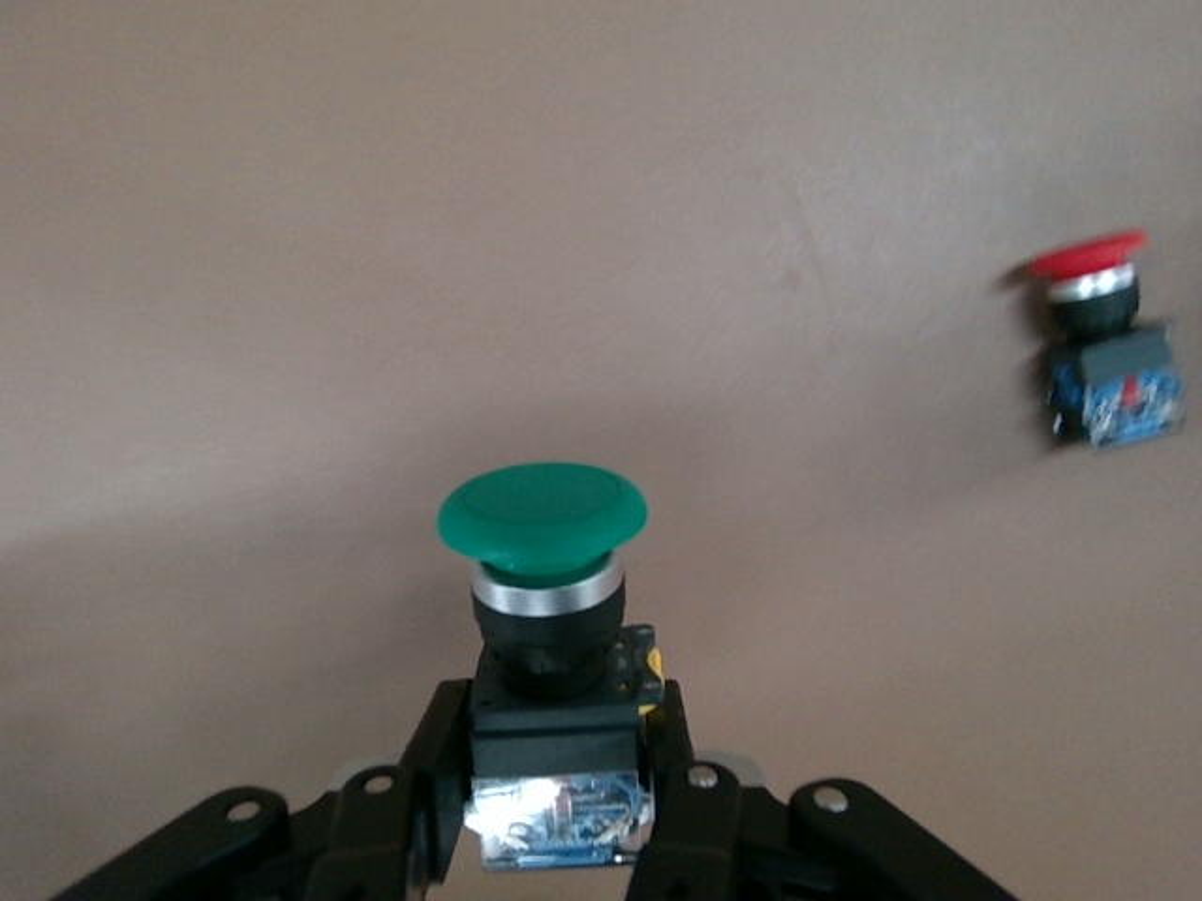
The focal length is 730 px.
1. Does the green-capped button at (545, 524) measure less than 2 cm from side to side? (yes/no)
no
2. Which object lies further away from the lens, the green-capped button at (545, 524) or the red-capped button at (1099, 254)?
red-capped button
